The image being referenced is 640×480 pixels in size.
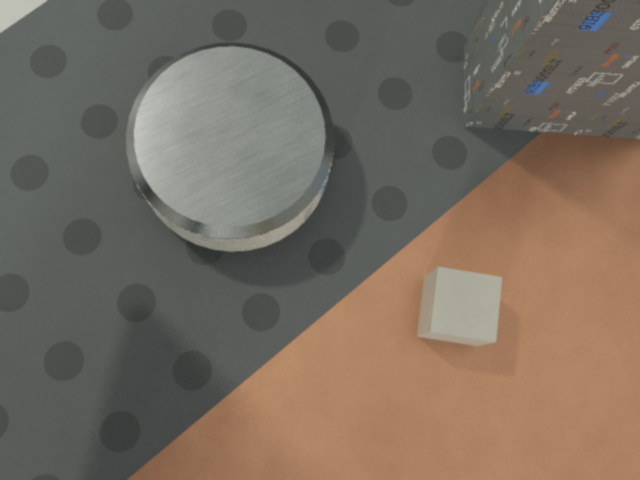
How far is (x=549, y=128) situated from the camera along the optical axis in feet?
1.047

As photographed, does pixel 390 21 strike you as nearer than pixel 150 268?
No

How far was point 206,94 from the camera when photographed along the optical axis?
281 millimetres

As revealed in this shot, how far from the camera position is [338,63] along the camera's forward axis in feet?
1.069

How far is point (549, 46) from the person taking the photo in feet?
0.804

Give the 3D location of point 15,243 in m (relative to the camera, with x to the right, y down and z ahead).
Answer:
(-0.132, 0.002, 0.299)

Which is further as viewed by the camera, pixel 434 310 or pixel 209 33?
pixel 209 33

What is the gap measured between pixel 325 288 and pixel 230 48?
0.360 ft

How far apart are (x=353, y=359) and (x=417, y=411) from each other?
0.035 m

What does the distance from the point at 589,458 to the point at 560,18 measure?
0.603 ft

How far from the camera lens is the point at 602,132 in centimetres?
32.1

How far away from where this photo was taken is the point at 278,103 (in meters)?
0.282

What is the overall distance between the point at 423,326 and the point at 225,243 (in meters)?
0.090

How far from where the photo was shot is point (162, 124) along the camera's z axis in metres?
0.277

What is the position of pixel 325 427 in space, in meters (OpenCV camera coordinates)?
(0.002, 0.079, 0.291)

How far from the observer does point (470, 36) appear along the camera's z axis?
0.319 meters

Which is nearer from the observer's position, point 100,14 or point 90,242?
point 90,242
